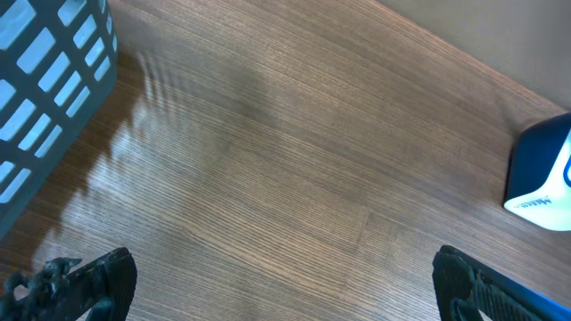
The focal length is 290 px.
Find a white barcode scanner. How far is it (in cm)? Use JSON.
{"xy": [538, 186], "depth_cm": 31.1}
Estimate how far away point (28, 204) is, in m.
0.240
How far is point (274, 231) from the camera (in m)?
0.282
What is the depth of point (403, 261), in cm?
30.5
